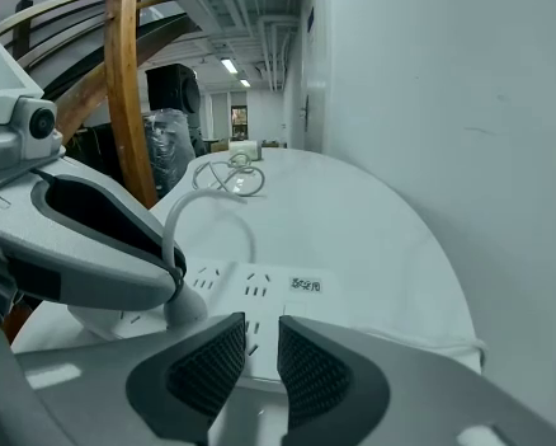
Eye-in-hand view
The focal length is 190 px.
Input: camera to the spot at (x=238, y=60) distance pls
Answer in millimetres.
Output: 3159
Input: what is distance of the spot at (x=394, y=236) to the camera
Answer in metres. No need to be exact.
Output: 0.25
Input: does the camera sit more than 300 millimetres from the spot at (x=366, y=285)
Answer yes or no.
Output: No
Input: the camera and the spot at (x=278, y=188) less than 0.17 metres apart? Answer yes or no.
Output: No
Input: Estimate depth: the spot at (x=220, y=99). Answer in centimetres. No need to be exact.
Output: 360
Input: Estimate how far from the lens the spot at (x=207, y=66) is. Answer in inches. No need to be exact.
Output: 127
